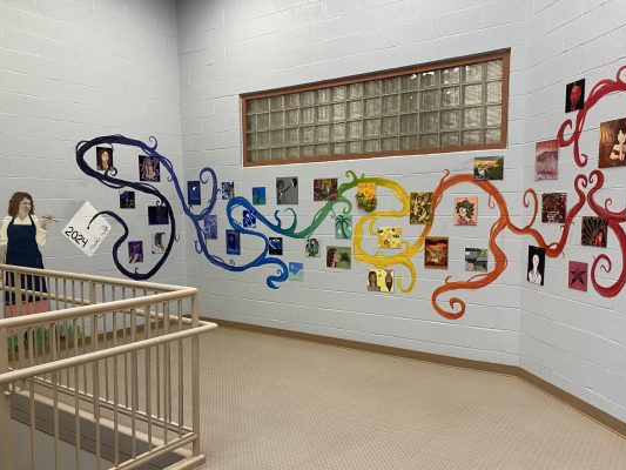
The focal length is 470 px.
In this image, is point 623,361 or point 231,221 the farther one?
point 231,221

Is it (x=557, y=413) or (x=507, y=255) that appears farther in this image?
(x=507, y=255)

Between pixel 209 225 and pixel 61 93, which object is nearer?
pixel 61 93

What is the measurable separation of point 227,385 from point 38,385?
49.0 inches

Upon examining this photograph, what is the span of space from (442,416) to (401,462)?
637 mm

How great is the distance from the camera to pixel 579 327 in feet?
9.80

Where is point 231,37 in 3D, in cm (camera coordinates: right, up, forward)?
(-82, 200, 478)

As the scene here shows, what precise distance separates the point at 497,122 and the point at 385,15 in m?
1.29

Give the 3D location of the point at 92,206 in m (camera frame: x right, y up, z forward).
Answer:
(-2.10, 0.27, 4.50)

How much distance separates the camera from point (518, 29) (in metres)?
3.41

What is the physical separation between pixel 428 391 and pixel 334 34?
3063 mm

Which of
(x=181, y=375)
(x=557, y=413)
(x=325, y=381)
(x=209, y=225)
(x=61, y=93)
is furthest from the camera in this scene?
(x=209, y=225)

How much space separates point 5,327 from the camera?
1.78 m

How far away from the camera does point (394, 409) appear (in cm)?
303

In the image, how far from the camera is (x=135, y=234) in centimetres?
485

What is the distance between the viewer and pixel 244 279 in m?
4.93

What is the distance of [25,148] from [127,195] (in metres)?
0.99

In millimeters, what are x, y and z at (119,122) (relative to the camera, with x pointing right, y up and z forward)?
(-1910, 1106, 4659)

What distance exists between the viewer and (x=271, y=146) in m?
4.73

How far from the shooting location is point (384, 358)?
4.02 m

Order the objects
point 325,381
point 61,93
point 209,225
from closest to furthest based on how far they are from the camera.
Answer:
point 325,381 → point 61,93 → point 209,225

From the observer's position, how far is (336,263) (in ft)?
14.2

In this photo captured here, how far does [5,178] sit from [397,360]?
3.61 m
